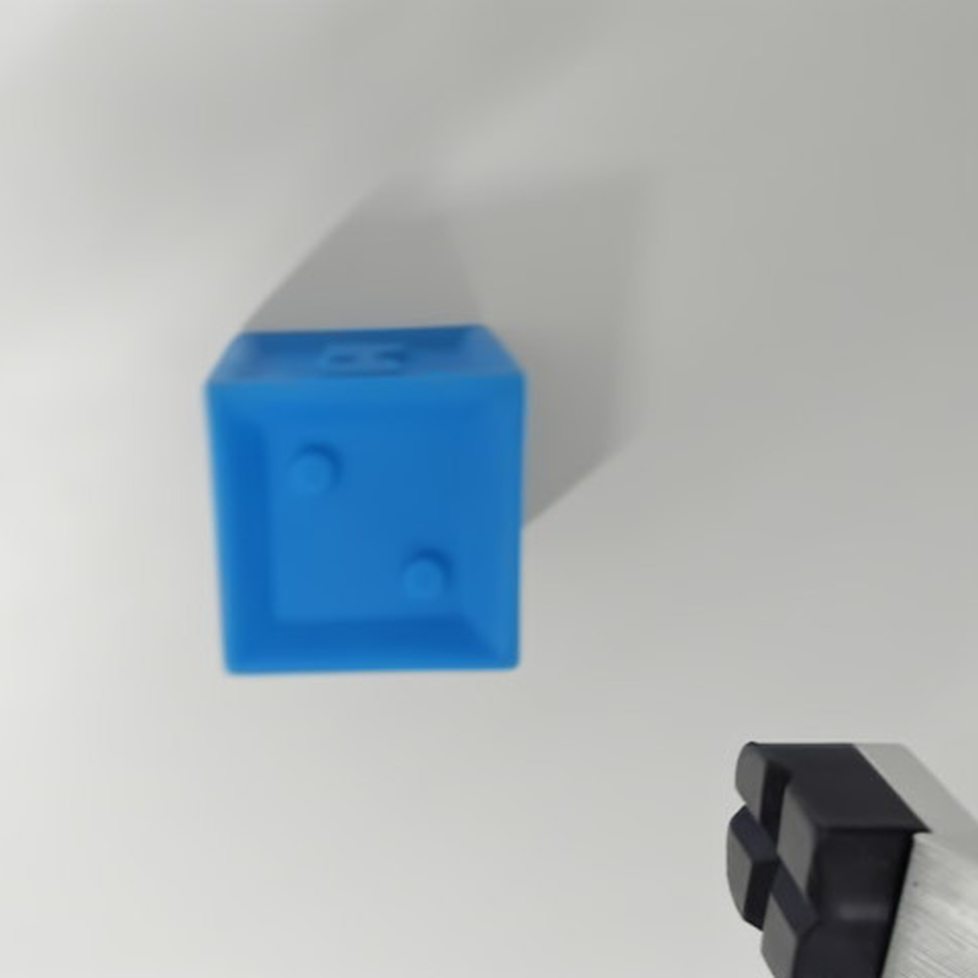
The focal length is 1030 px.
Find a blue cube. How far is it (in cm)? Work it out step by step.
Position in the image: (363, 443)
Endpoints: (217, 502), (520, 496)
Span in the image = √((520 − 217)² + (502 − 496)²) = 303 px
Real span ≈ 5.1 cm
Distance from the camera = focal length × real span ÷ span in the image = 1030 × 5.1 ÷ 303 = 17.3 cm
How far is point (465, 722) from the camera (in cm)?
24.2
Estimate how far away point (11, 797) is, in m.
0.25
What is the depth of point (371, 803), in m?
0.25
